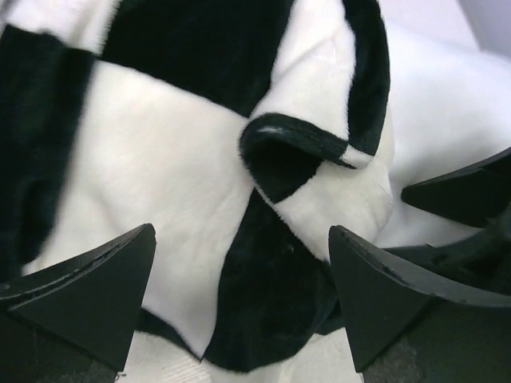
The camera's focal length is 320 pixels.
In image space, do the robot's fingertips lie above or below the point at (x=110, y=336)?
above
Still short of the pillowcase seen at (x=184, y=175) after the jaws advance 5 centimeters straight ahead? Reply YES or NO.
NO
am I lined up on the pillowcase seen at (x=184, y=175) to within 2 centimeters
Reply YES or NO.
NO
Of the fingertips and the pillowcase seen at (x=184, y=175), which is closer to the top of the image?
the pillowcase seen at (x=184, y=175)
